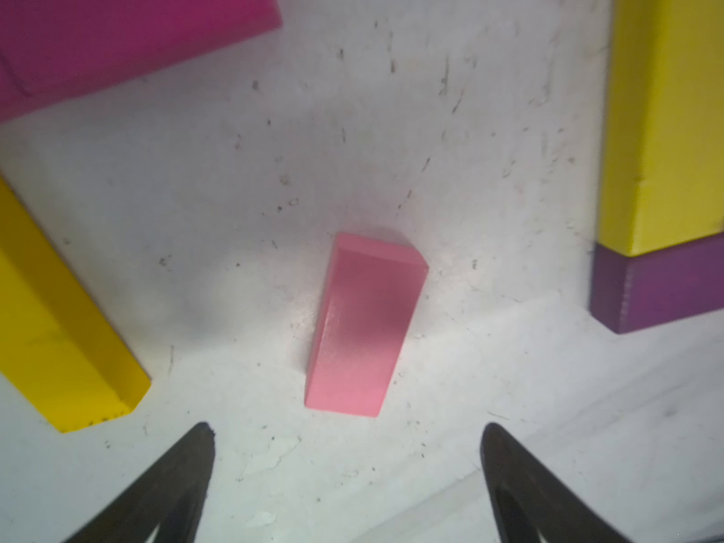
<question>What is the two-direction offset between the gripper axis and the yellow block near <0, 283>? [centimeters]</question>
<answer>9.8 cm left / 4.6 cm up</answer>
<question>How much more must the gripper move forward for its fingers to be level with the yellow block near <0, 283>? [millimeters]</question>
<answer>12 mm</answer>
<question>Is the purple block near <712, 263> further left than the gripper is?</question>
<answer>no</answer>
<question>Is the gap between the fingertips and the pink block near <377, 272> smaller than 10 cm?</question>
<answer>yes</answer>
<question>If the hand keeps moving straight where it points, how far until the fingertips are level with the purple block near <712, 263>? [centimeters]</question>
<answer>2.4 cm</answer>
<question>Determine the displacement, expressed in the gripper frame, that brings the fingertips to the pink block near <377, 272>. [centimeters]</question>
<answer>0.8 cm right / 4.6 cm up / 1.9 cm forward</answer>
